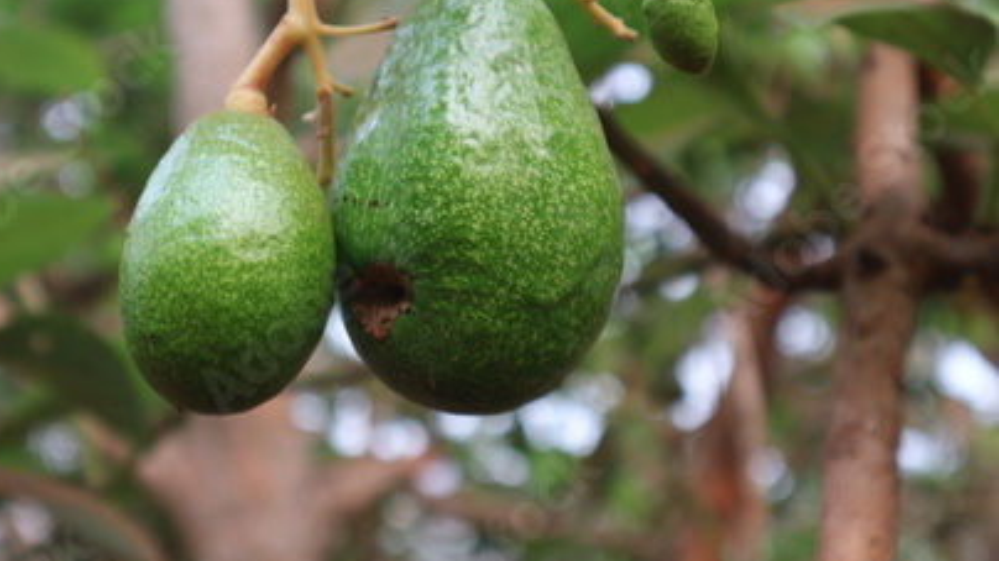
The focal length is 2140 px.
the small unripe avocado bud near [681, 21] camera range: 0.55 m
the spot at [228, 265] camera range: 0.57 m
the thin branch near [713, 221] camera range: 0.74 m
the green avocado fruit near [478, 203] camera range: 0.57 m
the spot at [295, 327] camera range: 0.57 m
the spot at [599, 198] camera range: 0.58 m
